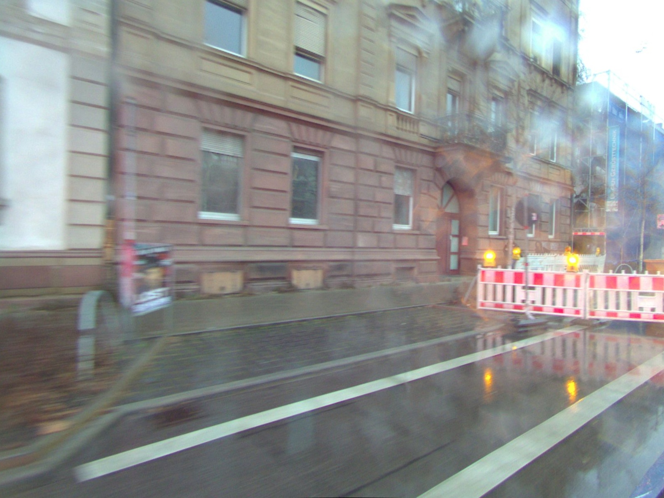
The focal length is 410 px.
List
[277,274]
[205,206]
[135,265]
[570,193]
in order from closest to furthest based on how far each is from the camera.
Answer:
[135,265], [205,206], [277,274], [570,193]

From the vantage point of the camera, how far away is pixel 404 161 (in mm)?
12687

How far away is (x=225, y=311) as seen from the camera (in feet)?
24.9

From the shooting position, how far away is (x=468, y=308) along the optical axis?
917 cm

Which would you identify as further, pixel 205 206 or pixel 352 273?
pixel 352 273

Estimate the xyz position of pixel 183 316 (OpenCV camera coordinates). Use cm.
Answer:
(-308, 134, 874)

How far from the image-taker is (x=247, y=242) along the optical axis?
9.68 m

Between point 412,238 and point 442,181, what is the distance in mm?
2282

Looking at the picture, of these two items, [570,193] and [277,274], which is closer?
[277,274]

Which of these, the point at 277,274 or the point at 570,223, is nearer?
the point at 277,274

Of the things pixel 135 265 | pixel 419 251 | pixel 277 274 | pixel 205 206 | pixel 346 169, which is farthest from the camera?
pixel 419 251

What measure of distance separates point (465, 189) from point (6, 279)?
44.8ft

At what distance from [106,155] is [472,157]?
11.0 metres

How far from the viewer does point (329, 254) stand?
1107cm

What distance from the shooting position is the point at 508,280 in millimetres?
8921

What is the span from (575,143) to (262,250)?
18357 millimetres

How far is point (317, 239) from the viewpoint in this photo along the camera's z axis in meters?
10.9

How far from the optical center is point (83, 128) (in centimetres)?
768

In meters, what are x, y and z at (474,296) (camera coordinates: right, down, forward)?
(3.43, 1.11, 9.77)

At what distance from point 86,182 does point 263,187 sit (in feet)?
11.7

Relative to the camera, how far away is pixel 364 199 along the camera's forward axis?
11.7m

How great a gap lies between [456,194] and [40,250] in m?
13.0

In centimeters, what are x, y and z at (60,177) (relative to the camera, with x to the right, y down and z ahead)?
(-484, -123, 756)
